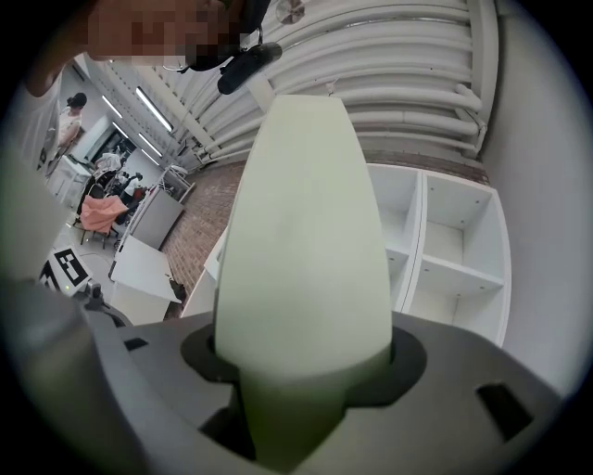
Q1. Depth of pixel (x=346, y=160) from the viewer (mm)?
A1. About 69 mm from the camera.

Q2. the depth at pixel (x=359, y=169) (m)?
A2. Looks like 0.067 m.

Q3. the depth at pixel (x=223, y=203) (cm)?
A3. 144.6 cm or so.

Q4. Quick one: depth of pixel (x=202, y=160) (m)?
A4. About 2.372 m from the camera.

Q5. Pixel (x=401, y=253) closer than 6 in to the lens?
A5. No

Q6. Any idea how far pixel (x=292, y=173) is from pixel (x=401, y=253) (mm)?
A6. roughly 354 mm

